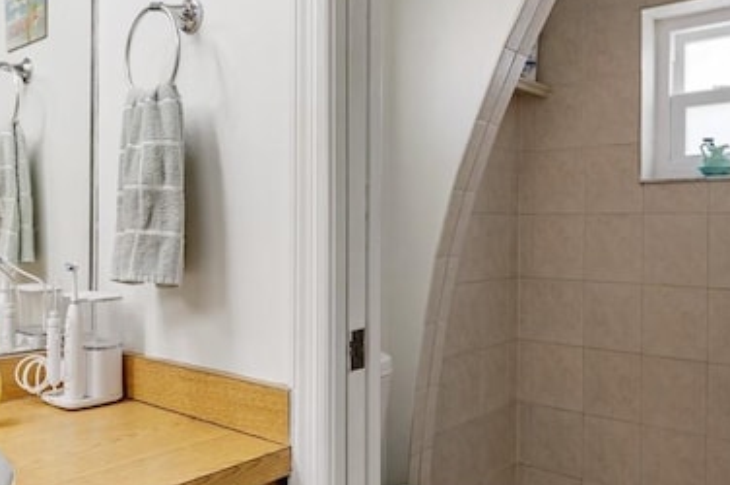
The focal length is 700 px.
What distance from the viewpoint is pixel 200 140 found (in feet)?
3.73

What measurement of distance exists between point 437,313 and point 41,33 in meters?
1.35

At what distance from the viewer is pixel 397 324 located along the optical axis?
215 cm

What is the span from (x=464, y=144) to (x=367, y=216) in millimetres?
1046

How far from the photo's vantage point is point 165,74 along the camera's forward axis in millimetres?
1181

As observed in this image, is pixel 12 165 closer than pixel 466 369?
Yes

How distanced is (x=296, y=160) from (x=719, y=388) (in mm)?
2050

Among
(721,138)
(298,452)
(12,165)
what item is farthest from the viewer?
(721,138)

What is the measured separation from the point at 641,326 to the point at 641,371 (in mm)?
162

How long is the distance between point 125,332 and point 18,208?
0.31 m

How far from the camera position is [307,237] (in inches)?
39.0

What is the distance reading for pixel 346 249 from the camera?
1.01m

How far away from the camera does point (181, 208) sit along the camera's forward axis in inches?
43.1

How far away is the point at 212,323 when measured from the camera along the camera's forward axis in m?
1.13

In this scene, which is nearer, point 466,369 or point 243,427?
point 243,427

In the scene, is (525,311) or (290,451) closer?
(290,451)

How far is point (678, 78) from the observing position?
8.71 feet

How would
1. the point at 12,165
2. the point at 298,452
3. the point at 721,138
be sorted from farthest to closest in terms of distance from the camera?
the point at 721,138, the point at 12,165, the point at 298,452

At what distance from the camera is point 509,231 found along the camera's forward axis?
2865 millimetres

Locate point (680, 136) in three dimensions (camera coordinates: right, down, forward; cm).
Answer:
(113, -39, 263)

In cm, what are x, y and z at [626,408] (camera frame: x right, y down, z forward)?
(95, 61, 266)

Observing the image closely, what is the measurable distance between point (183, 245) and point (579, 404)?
6.84 ft

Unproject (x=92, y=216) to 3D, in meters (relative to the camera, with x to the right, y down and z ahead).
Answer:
(-0.53, -0.05, 1.31)
